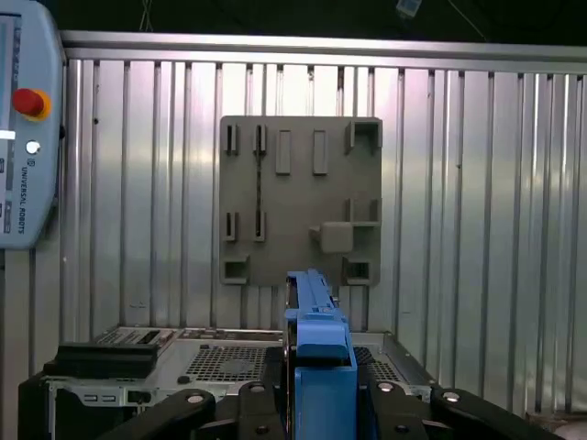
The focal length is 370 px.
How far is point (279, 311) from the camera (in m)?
0.477
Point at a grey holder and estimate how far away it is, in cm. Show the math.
Location: (300, 206)
Endpoints: (219, 200), (380, 202)
Size in pixels = sqrt((380 - 219)^2 + (202 - 200)^2) = 161 px
Actual size: about 20.8 cm
Depth = focal length * actual size / size in pixels = 370 * 20.8 / 161 = 47.8 cm
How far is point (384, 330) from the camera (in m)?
0.480
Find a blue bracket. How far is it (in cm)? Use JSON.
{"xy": [325, 408], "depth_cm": 12.1}
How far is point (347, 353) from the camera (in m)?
0.125
